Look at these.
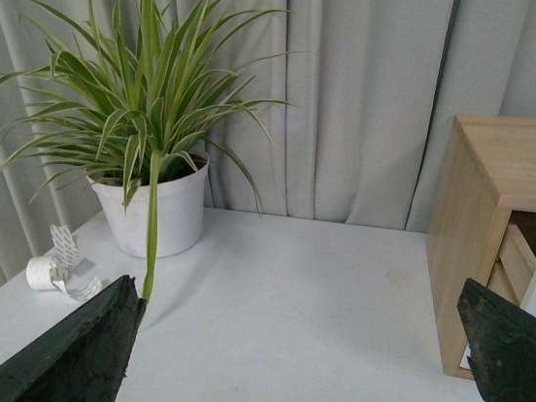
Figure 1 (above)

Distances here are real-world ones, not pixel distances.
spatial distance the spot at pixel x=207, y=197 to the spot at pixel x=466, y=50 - 506 millimetres
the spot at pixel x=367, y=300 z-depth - 534 millimetres
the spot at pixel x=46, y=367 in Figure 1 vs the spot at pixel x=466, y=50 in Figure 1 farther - The spot at pixel x=466, y=50 in Figure 1
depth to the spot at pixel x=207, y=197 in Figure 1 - 789 millimetres
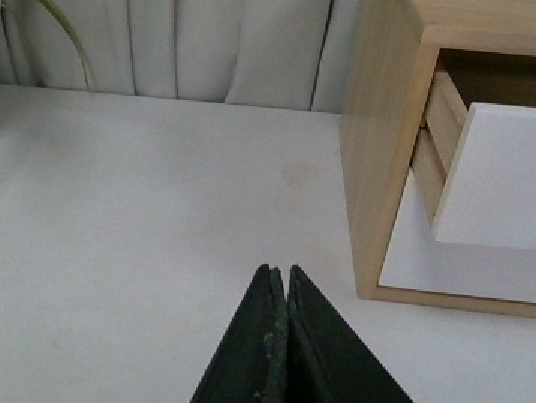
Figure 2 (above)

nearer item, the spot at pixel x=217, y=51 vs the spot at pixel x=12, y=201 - The spot at pixel x=12, y=201
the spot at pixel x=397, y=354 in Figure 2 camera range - 427 millimetres
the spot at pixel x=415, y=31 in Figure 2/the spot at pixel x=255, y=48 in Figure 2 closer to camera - The spot at pixel x=415, y=31 in Figure 2
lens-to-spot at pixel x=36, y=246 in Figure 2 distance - 489 millimetres
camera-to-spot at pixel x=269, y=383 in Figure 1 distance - 415 millimetres
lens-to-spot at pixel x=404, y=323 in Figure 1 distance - 492 millimetres
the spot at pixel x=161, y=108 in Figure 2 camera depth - 702 millimetres
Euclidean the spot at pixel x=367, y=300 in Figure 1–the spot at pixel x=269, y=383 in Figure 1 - 191 millimetres
